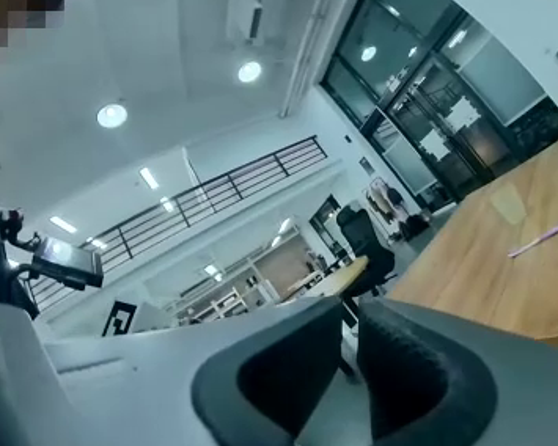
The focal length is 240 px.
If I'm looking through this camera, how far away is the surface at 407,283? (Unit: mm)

approximately 637 mm

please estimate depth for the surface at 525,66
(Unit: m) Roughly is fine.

approximately 1.24 m

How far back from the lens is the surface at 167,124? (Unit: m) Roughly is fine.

approximately 4.32 m

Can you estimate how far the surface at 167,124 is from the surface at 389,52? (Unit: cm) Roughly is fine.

approximately 414 cm

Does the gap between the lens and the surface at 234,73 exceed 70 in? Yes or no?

yes

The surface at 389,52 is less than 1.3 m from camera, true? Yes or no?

no

